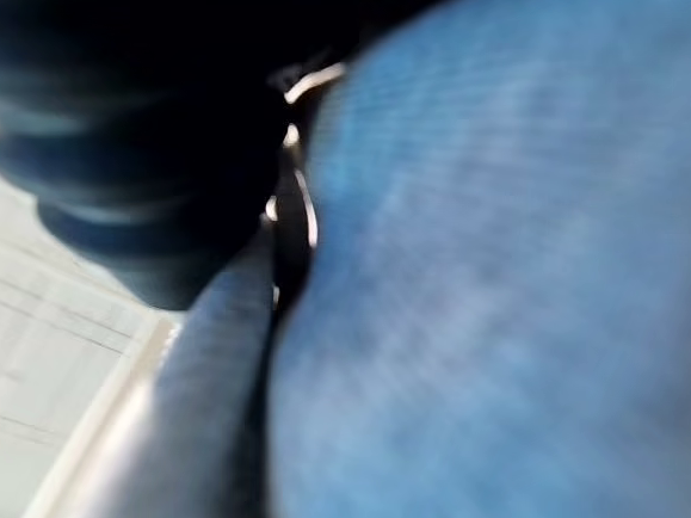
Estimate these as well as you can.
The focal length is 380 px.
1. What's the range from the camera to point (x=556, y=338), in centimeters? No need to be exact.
approx. 7 cm
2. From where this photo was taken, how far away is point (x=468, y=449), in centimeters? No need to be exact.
approx. 7 cm
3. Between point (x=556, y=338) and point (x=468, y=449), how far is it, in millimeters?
approx. 25 mm
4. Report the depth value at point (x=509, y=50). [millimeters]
approx. 81 mm
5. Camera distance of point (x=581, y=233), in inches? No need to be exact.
approx. 3 in
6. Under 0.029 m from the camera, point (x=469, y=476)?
no
